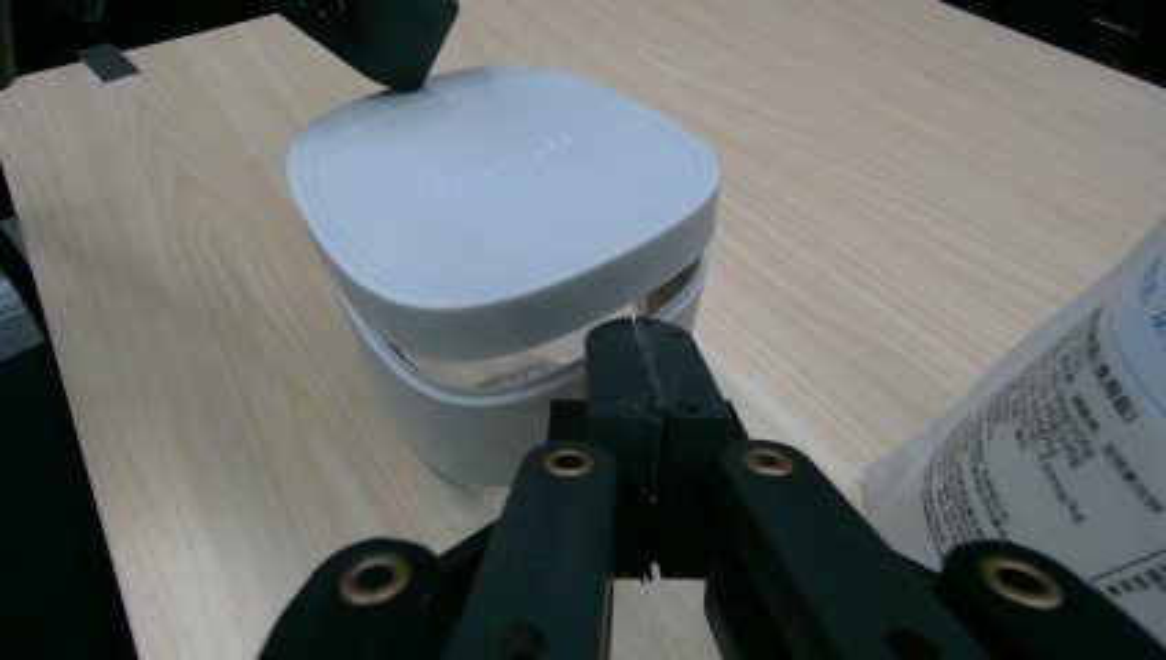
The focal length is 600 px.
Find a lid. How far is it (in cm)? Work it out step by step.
Pixel: (504, 193)
Endpoints: (328, 261), (695, 139)
Size in the image = √((695 − 328)² + (261 − 139)²) = 387 px
True size ≈ 7.9 cm
Distance from the camera = focal length × true size / size in the image = 600 × 7.9 / 387 = 12.2 cm
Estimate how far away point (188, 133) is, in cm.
32.3
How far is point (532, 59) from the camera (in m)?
0.385
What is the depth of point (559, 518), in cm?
6.2
